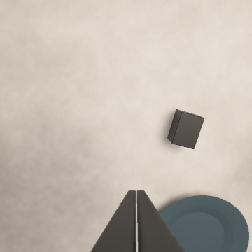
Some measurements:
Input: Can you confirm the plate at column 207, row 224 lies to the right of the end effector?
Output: Yep
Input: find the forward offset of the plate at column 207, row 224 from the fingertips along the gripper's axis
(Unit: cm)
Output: ~14.1 cm
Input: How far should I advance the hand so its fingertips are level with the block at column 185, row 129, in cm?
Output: ~11.8 cm
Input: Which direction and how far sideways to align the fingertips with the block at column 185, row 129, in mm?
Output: Right: 62 mm
